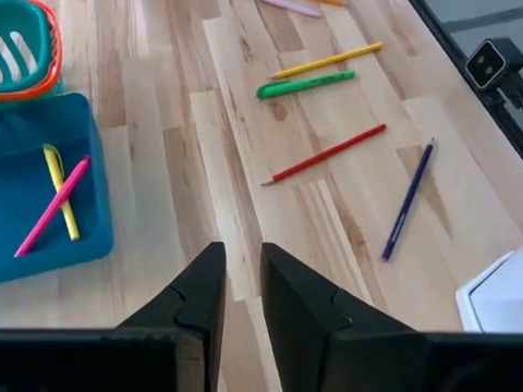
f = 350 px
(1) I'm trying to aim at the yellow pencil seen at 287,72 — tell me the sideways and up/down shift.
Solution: Slide 8.7 cm to the right and 5.4 cm up.
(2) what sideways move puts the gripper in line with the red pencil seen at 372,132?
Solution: For the red pencil seen at 372,132: 18.2 cm to the right.
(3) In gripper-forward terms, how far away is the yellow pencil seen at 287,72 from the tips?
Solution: Around 42.1 cm forward.
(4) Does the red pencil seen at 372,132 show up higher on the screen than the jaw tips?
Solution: Yes.
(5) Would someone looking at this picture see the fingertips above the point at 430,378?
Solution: Yes.
